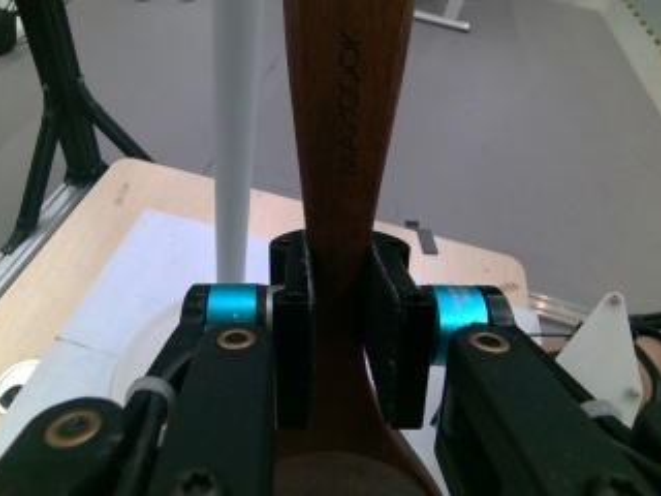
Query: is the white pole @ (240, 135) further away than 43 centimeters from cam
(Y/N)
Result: N.
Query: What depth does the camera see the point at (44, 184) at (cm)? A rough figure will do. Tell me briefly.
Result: The point at (44, 184) appears at a camera distance of 114 centimeters.
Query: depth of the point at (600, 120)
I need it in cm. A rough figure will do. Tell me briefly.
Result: The depth of the point at (600, 120) is 219 centimeters.
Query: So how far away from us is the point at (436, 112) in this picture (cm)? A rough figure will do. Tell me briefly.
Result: Looking through the camera, the point at (436, 112) is about 197 centimeters away.
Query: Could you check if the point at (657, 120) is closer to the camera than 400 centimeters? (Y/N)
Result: Y.
